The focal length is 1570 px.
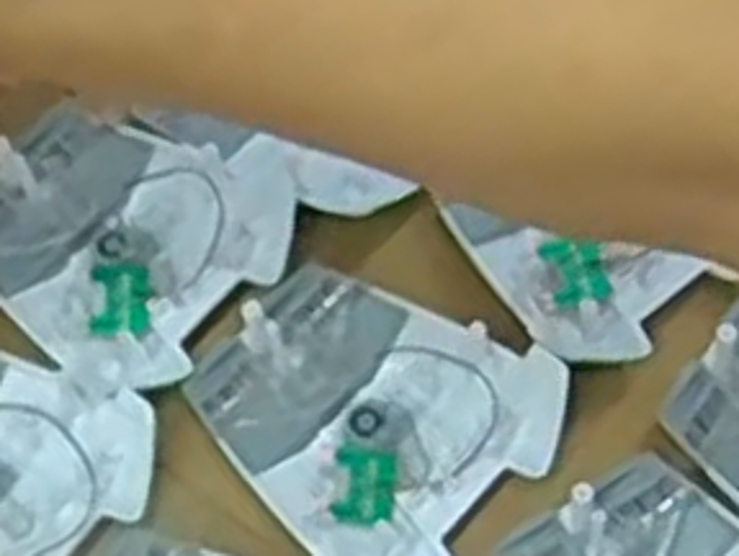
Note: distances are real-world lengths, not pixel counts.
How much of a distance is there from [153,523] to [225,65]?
0.168 metres

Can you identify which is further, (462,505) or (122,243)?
(122,243)

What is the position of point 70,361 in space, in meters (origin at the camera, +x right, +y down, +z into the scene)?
(-0.099, 0.028, 0.521)

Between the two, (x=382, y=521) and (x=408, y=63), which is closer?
(x=408, y=63)

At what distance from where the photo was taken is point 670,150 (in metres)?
0.362

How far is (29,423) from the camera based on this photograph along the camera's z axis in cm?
52.2

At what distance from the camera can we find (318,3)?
39.0 cm

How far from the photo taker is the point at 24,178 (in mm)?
558

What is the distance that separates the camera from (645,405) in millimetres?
517

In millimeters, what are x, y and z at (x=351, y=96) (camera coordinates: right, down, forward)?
(-4, -46, 395)

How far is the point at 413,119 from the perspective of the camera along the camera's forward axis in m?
0.392

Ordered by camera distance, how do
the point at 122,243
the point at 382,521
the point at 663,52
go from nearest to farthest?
the point at 663,52
the point at 382,521
the point at 122,243

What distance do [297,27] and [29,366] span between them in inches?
7.36

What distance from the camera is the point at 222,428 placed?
0.514 m

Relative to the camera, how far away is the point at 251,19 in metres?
0.395

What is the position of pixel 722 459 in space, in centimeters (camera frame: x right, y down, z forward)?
(11.5, 5.9, 51.1)

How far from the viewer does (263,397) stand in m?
0.519

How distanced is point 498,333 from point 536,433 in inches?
1.46

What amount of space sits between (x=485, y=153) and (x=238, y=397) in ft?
0.544

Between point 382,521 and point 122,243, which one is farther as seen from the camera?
point 122,243

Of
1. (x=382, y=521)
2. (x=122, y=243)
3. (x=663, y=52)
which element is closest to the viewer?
(x=663, y=52)

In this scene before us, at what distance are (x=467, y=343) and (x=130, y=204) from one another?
0.435 ft

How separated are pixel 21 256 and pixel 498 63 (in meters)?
0.237
